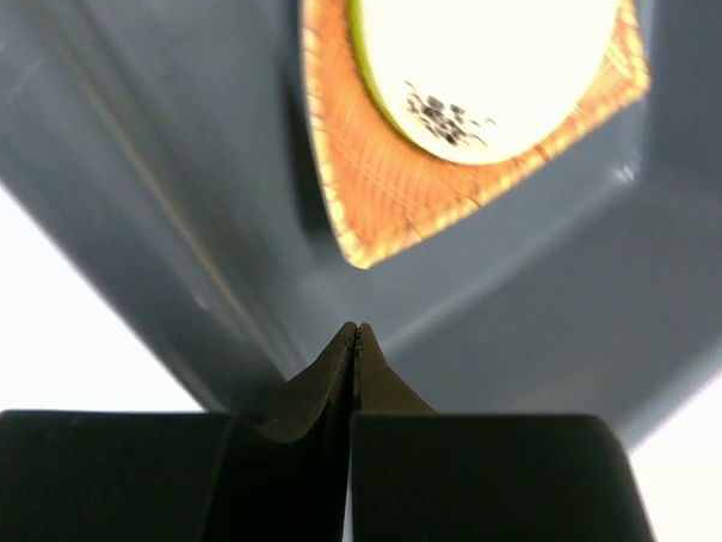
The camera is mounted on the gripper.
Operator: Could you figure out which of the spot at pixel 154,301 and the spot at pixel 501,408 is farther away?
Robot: the spot at pixel 501,408
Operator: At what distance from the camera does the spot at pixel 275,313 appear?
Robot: 27.6cm
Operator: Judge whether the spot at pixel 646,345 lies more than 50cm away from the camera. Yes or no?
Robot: no
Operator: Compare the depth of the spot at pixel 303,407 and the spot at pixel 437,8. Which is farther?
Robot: the spot at pixel 437,8
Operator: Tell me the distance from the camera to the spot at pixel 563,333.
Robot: 30.4cm
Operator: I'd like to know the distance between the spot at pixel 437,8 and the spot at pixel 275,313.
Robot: 17.9cm
